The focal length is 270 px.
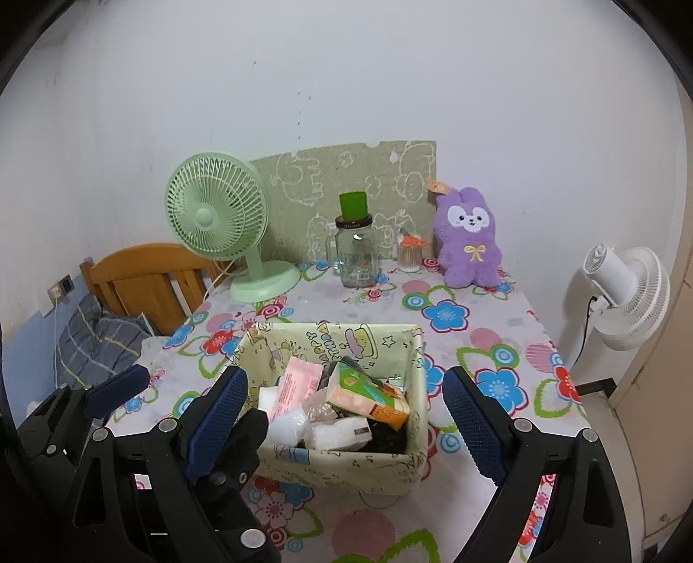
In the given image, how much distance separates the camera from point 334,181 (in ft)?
1.901

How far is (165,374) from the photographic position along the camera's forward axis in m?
0.383

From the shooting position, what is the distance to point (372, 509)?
0.648 ft

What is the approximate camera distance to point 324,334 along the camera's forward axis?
29.8 cm

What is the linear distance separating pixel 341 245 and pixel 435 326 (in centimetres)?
23.2

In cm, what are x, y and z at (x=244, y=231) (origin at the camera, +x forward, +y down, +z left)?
(44.9, -11.8, 17.9)

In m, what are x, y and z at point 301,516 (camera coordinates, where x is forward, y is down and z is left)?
(0.195, 0.217, 0.042)

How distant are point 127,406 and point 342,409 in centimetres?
39.3

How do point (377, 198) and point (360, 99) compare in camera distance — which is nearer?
point (360, 99)

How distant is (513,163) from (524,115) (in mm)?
132

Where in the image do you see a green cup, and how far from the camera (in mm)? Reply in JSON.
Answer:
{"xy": [353, 206], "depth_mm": 475}

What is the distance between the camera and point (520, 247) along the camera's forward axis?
57.9 cm

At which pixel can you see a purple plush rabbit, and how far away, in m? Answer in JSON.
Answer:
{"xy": [470, 238], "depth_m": 0.476}

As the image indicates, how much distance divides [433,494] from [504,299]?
0.389 meters

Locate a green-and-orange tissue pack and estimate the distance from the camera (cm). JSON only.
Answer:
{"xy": [368, 396], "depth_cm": 21.4}

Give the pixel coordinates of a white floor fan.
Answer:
(624, 299)

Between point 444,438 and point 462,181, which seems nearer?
point 444,438

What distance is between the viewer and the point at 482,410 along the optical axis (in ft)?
0.256

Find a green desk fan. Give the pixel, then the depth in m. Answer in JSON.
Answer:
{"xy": [219, 217], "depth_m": 0.414}

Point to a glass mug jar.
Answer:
(355,256)

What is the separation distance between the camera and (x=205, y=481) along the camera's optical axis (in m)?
0.063

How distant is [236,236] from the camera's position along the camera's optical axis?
445 mm

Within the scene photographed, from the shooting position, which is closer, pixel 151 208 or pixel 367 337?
pixel 367 337
